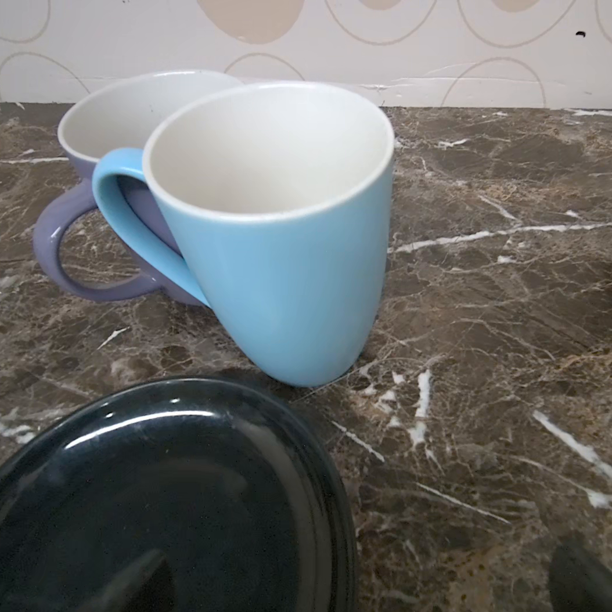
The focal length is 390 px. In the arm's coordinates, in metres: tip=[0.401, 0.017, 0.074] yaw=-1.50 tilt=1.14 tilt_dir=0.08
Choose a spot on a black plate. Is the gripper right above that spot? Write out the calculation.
Black plate: pixel (120, 530)
Going straight down, the gripper lands at: (361, 594)
Offset right in the picture ≈ -0.094 m
Offset up in the picture ≈ 0.023 m
Picture right, in the arm's axes = (cos(yaw), sin(yaw)) = (cos(-1.50), sin(-1.50)) = (0.071, -0.997)
Picture up, in the arm's axes = (-sin(yaw), cos(yaw)) = (0.997, 0.071)
Move = offset right × picture right + offset up × picture up = -0.094 × (0.071, -0.997) + 0.023 × (0.997, 0.071) = (0.016, 0.095) m
New position = tip + move = (0.401, 0.017) + (0.016, 0.095) = (0.417, 0.112) m
Distance to move = √(0.016² + 0.095²) = 0.096 m
Lined up (within 0.02 m)? 0.096 ≥ 0.02, so no
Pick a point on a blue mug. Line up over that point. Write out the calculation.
Blue mug: pixel (283, 241)
Going straight down, the gripper lands at: (361, 594)
Offset right in the picture ≈ -0.022 m
Offset up in the picture ≈ 0.073 m
Picture right, in the arm's axes = (cos(yaw), sin(yaw)) = (cos(-1.50), sin(-1.50)) = (0.071, -0.997)
Picture up, in the arm's axes = (-sin(yaw), cos(yaw)) = (0.997, 0.071)
Move = offset right × picture right + offset up × picture up = -0.022 × (0.071, -0.997) + 0.073 × (0.997, 0.071) = (0.071, 0.027) m
New position = tip + move = (0.401, 0.017) + (0.071, 0.027) = (0.472, 0.044) m
Distance to move = √(0.071² + 0.027²) = 0.076 m
Already lined up (within 0.02 m)? 0.076 ≥ 0.02, so no
